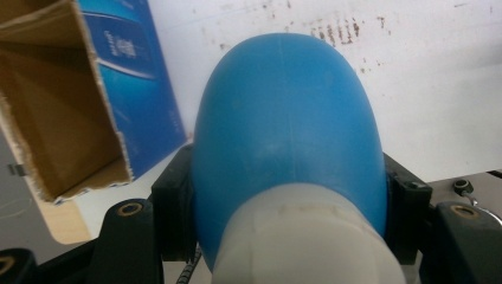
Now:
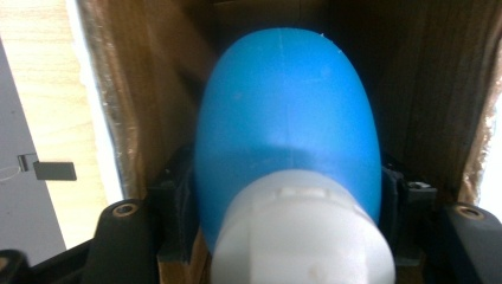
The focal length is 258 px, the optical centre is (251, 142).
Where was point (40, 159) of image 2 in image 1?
[19, 162]
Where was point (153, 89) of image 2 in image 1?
[20, 94]
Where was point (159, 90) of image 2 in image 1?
[25, 95]
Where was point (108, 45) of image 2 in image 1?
out of view
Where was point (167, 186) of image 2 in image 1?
on the gripper
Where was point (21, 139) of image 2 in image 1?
[7, 154]
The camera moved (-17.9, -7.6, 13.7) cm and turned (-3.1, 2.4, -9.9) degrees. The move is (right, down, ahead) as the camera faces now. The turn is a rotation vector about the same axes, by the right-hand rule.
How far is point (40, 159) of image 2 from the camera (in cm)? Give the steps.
In image 1: (19, 162)
Lens distortion: small
Corrected for the turn = (19, 162) rotated by (3.1, -2.4, 9.9) degrees = (0, 106)
Disparity in y = 106 - 159 = -53 px
Pixels from centre = 106 - 142 = -36 px
Depth = (focal length · move down - pixels from centre · move ahead) / disparity = (258 · (-7.6) - (-36) · 13.7) / (-53) = (-1960.8 - (-493.2)) / (-53) = -1467.6 / (-53) = 27.7 cm
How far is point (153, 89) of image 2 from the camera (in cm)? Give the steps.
In image 1: (20, 94)
Lens distortion: small
Corrected for the turn = (20, 94) rotated by (3.1, -2.4, 9.9) degrees = (10, 35)
Disparity in x = 10 - 153 = -143 px
Pixels from centre = 10 - 251 = -241 px
Depth = (focal length · move right - pixels from centre · move ahead) / disparity = (258 · (-17.9) - (-241) · 13.7) / (-143) = (-4618.2 - (-3301.7)) / (-143) = -1316.5 / (-143) = 9.2 cm
